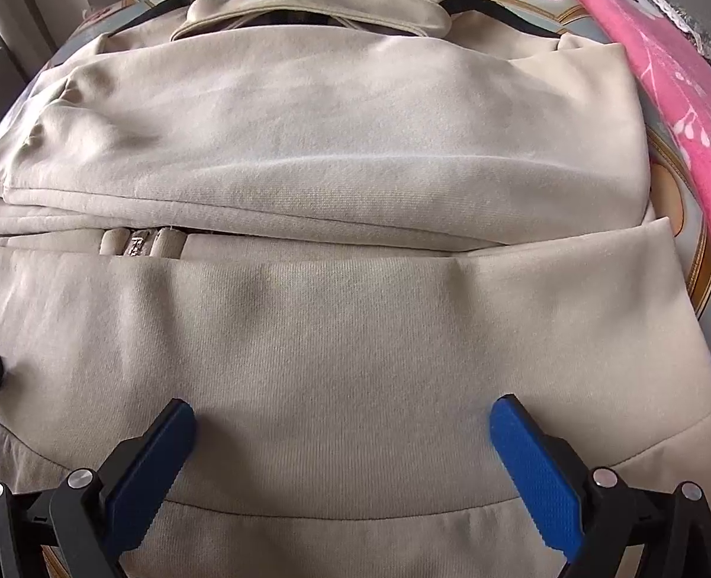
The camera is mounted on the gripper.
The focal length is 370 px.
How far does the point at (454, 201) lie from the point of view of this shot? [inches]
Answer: 4.8
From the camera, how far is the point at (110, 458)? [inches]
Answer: 2.7
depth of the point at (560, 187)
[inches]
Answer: 4.9
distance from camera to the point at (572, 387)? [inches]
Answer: 4.2
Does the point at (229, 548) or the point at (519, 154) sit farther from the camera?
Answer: point at (519, 154)
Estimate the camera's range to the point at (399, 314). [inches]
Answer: 4.6
